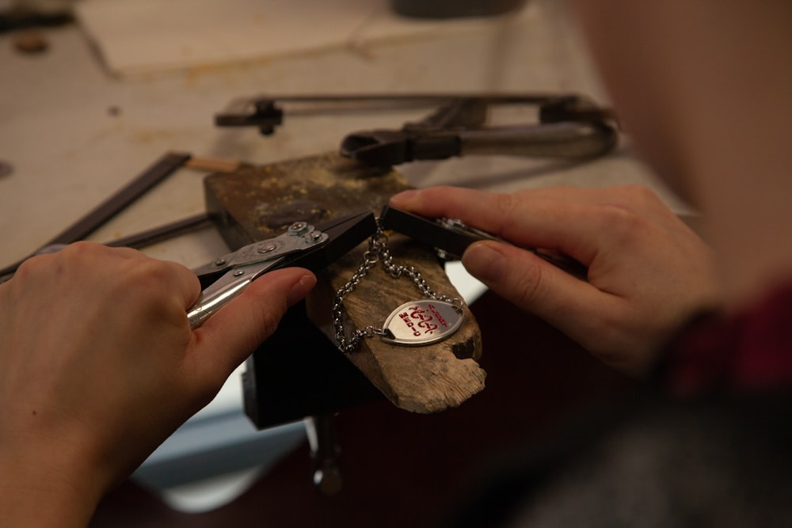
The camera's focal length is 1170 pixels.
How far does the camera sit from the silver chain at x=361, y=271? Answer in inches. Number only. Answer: 20.1
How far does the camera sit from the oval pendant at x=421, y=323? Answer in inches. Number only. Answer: 19.0
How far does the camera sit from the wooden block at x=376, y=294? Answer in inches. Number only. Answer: 19.8
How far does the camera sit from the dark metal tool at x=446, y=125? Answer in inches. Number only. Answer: 26.2
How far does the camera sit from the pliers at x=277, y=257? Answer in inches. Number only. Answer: 19.6
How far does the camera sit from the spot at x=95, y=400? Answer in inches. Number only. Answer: 16.9
